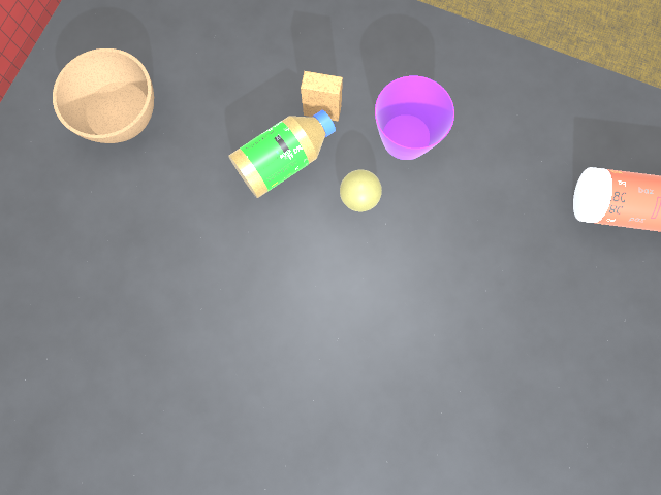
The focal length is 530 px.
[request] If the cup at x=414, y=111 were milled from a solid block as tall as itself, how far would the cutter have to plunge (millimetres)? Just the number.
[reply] 67
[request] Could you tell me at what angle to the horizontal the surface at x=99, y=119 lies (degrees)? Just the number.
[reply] 0
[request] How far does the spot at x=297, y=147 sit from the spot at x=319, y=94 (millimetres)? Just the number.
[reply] 68
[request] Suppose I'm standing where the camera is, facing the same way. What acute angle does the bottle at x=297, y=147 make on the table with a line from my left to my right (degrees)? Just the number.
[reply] 36
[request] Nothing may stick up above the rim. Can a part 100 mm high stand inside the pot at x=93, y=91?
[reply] No
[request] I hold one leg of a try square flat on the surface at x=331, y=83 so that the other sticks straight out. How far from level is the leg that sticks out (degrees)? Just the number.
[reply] 90
